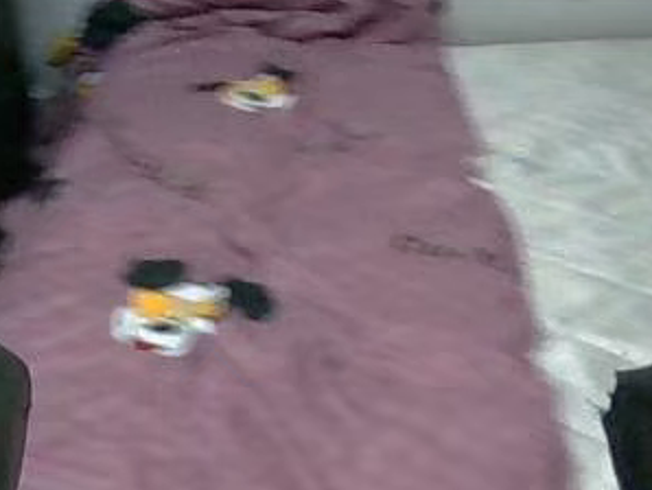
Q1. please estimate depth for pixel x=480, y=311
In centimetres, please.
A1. 66.1

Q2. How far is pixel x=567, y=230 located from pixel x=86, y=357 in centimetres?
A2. 44.4

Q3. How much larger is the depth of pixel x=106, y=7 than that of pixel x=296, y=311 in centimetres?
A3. 56.0

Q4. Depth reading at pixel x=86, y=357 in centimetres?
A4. 63.1

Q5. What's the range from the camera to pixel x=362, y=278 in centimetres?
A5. 70.4

